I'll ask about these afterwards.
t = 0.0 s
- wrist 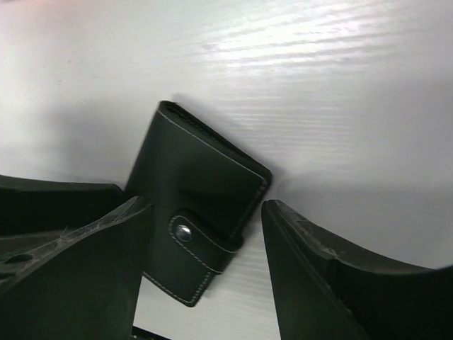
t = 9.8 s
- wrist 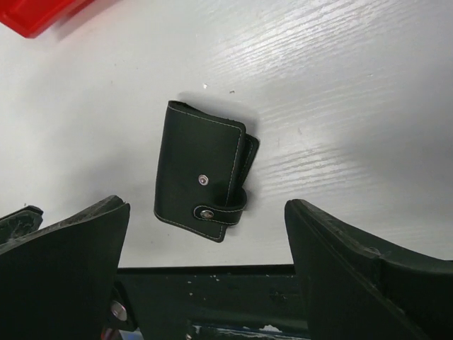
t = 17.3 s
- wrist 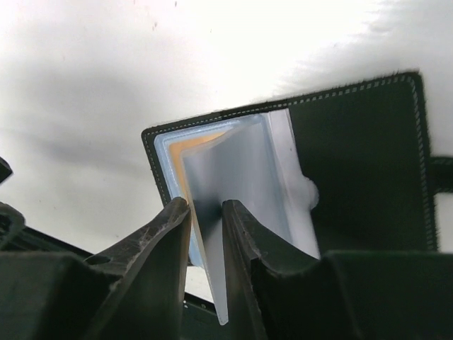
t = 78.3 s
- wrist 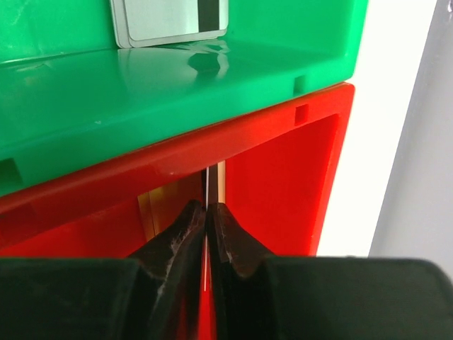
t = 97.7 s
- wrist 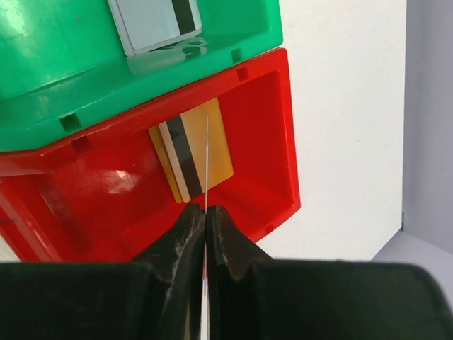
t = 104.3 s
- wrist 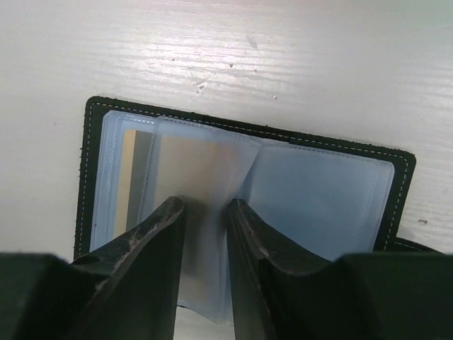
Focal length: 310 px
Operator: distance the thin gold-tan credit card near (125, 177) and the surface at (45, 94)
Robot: 6.0 centimetres
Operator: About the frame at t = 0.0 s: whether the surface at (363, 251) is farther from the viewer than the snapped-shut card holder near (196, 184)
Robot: no
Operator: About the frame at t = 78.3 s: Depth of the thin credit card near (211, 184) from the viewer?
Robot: 14.3 centimetres
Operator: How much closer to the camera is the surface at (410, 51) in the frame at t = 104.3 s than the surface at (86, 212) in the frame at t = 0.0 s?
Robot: 5.5 centimetres
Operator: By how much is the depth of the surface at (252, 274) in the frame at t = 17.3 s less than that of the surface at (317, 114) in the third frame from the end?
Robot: 4.7 centimetres
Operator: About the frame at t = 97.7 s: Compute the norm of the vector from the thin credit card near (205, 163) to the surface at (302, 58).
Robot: 14.4 centimetres
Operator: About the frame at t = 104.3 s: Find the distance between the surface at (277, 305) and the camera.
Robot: 5.3 centimetres
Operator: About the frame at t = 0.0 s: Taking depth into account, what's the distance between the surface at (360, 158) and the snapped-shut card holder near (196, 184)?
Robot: 8.1 centimetres
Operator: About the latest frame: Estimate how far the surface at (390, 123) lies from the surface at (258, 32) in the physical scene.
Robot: 7.5 centimetres
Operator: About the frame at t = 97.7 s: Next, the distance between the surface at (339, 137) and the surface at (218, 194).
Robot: 19.5 centimetres
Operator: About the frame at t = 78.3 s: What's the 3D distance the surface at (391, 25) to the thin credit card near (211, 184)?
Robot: 24.8 centimetres
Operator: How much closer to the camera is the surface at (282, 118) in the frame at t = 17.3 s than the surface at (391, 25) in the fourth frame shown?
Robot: 10.8 centimetres
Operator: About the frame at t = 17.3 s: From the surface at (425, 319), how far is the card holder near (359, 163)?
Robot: 13.6 centimetres
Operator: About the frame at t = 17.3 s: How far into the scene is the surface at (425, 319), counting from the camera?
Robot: 3.1 centimetres
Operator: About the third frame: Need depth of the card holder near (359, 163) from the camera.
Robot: 15.7 centimetres
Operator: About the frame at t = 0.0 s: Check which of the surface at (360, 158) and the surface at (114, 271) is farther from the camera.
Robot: the surface at (360, 158)
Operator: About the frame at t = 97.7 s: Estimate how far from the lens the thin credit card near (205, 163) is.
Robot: 25.4 centimetres
